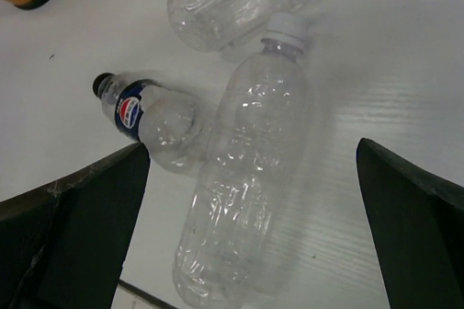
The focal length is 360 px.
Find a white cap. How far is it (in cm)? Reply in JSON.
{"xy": [286, 28], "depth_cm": 25.2}
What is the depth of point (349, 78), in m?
0.267
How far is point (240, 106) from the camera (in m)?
0.250
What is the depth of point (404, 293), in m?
0.099
